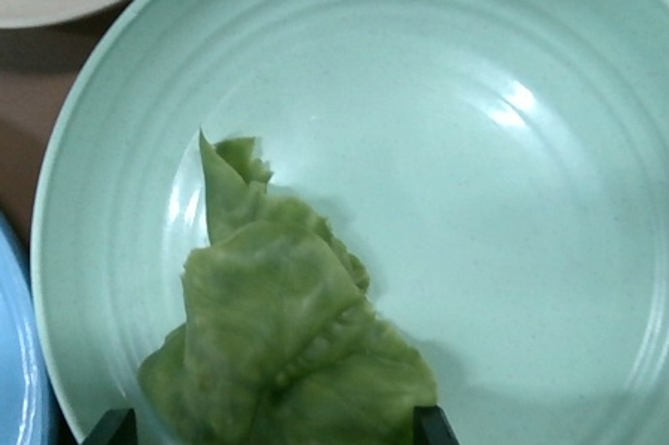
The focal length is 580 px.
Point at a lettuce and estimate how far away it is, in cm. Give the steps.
Pixel: (285, 381)
Opposite edges: (177, 435), (369, 301)
Span in the image = sqrt((369 - 177)^2 + (435 - 301)^2) = 234 px
True span: about 6.4 cm
Depth = focal length * true span / span in the image = 580 * 6.4 / 234 = 15.9 cm
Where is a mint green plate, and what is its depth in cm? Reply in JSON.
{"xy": [537, 145], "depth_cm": 15.6}
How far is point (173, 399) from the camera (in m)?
0.16
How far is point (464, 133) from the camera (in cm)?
16.1
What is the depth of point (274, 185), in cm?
17.3
